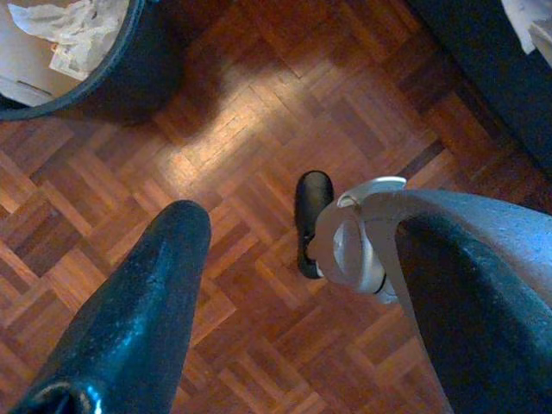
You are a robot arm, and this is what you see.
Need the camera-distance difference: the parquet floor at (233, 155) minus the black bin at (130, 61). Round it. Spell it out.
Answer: Twenty-seven centimetres.
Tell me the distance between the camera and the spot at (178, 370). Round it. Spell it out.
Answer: Eight centimetres.
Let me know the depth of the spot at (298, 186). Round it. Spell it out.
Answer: Sixty-three centimetres.
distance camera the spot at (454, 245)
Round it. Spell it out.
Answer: Eight centimetres.
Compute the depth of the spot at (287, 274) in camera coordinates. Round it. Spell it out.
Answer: Sixty-six centimetres.
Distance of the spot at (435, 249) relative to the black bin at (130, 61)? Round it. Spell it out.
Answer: Thirty-eight centimetres.
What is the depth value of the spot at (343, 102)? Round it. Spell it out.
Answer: Sixty-two centimetres.
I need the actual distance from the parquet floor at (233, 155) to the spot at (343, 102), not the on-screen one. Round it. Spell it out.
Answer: Twenty-two centimetres.
